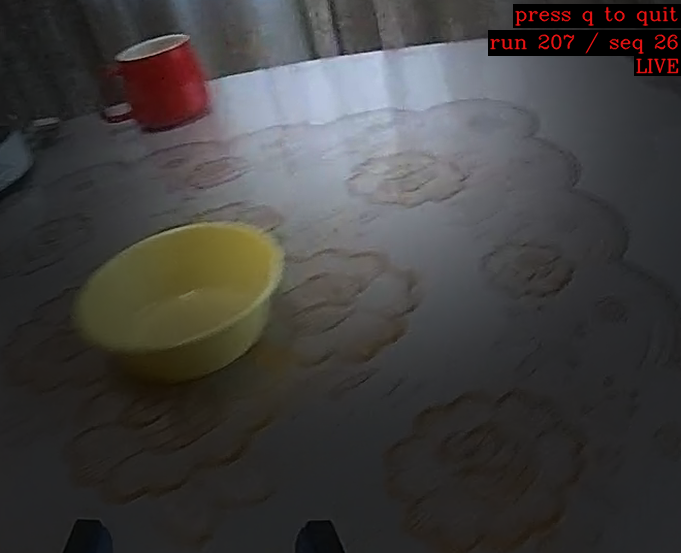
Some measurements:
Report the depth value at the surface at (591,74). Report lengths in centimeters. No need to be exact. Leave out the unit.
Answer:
62
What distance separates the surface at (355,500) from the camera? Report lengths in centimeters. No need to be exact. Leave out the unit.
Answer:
25
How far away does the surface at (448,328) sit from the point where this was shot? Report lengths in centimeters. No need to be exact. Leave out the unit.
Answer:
34
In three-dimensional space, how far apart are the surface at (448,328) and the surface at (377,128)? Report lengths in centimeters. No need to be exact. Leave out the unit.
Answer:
27
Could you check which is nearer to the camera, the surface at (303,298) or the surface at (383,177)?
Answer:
surface at (303,298)
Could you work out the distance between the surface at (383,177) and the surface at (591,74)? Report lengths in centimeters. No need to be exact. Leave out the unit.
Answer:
31
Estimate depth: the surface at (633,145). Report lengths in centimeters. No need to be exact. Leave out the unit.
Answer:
48
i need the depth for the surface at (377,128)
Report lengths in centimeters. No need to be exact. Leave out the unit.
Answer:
55
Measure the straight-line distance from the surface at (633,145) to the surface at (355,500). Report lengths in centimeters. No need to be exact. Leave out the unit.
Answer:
39
